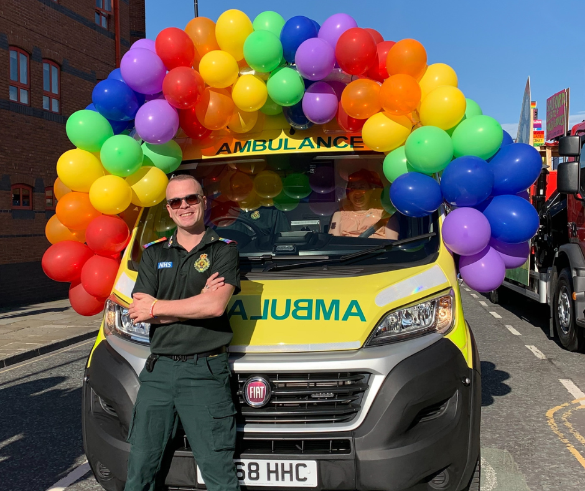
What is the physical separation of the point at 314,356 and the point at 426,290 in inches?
28.0

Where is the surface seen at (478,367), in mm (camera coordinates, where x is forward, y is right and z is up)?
(3250, 971, -634)

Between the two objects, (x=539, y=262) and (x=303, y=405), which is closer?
(x=303, y=405)

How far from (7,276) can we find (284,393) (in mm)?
13097

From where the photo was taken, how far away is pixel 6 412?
5.80 m

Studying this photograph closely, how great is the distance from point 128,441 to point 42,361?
6.07 meters

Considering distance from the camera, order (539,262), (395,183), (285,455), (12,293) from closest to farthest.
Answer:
(285,455) → (395,183) → (539,262) → (12,293)

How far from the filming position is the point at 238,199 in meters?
4.29

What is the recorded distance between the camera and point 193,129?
429 centimetres

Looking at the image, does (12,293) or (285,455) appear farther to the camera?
(12,293)

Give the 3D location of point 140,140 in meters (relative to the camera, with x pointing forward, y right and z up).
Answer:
(4.33, -1.06, 0.73)

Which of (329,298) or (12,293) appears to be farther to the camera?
(12,293)

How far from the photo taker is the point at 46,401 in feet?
20.1

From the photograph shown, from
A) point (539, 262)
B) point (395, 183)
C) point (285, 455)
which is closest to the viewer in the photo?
point (285, 455)

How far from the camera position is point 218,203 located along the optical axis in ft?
14.1

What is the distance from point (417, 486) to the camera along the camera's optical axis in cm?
282

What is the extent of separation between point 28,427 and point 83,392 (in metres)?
2.52

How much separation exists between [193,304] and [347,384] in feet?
2.57

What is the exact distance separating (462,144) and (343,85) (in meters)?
0.98

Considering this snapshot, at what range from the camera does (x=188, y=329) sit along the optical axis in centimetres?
288

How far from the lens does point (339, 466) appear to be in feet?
8.94

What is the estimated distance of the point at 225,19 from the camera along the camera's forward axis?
4.21m

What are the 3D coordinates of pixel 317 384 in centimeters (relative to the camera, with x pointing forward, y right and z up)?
(284, 11, -63)
